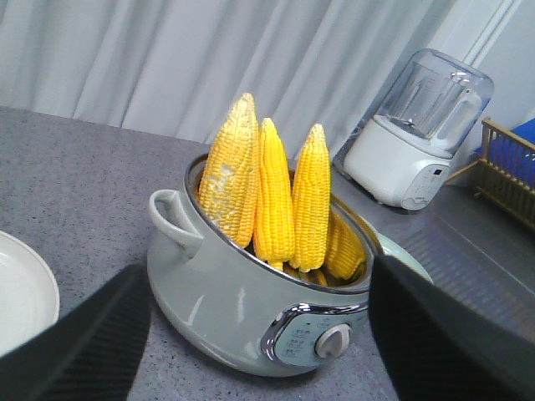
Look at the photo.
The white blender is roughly 8.4 inches across.
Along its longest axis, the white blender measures 13.9 inches.
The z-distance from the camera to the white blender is 37.8 inches.
